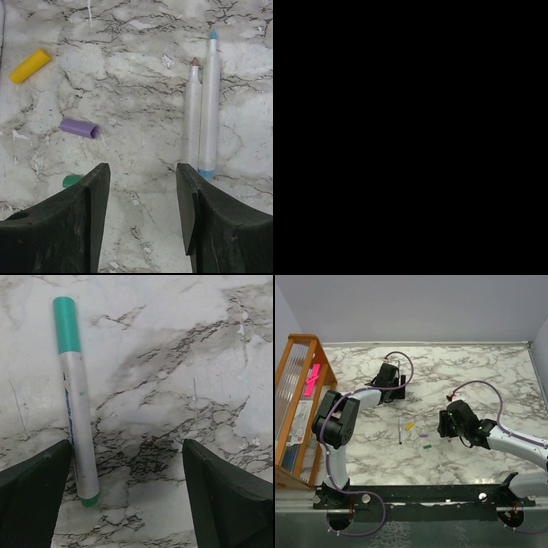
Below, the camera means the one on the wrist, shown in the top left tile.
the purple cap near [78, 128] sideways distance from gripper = left by 0.06 metres
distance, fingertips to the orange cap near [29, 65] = 0.15 metres
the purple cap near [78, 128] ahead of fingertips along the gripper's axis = 0.06 metres
